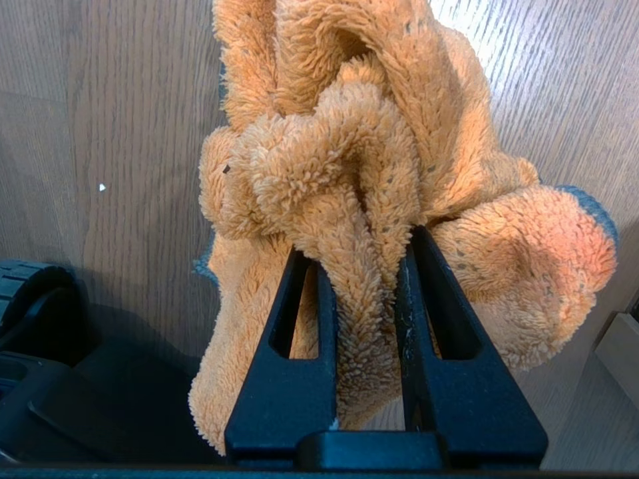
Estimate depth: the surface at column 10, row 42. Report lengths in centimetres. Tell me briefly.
Close to 36.9 cm.
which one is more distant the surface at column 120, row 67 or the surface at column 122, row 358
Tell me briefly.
The surface at column 122, row 358.
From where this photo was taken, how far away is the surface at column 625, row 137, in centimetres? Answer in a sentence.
Its depth is about 34.4 cm.
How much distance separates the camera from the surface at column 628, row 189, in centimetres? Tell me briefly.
About 36.0 cm from the camera.
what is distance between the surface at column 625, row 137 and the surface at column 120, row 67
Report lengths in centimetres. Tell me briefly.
About 42.6 cm, straight-line.
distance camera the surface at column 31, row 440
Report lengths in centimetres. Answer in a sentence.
That's 28.5 cm.
